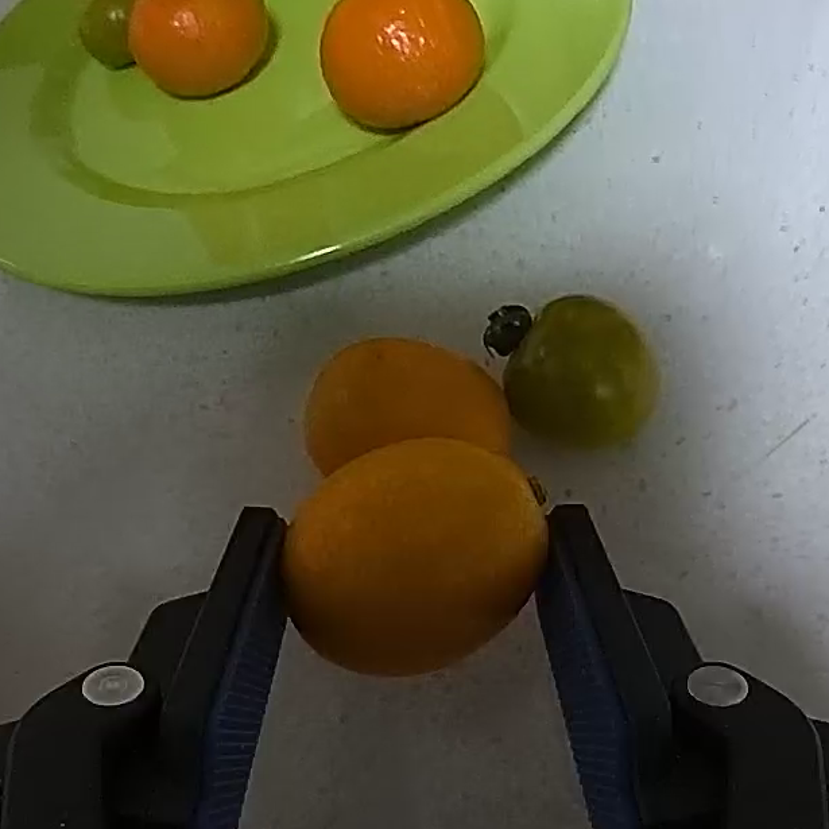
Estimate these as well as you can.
Prompt: How wide does the hand have to open to take the green tomato at column 584, row 372 (centimetres)?
Response: 2.7cm

Prompt: What distance is the green tomato at column 584, row 372 from the camera at (centimetres)?
Response: 14.1cm

Prompt: What's the distance to the orange fruit at column 415, row 554 from the camera position (centimetres)?
Response: 10.1cm

Prompt: How distant is the green tomato at column 584, row 372 from the orange fruit at column 415, row 554 (centimetres)?
Response: 5.3cm

